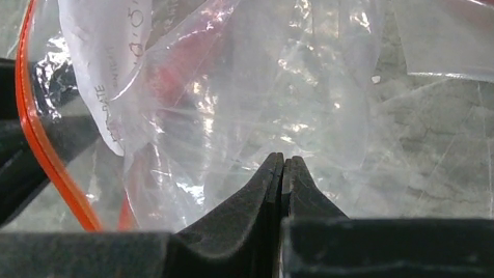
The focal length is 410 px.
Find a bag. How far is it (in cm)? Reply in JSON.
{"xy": [209, 22], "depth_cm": 23.9}
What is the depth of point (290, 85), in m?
0.223
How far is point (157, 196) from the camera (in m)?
0.247
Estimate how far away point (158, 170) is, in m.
0.247
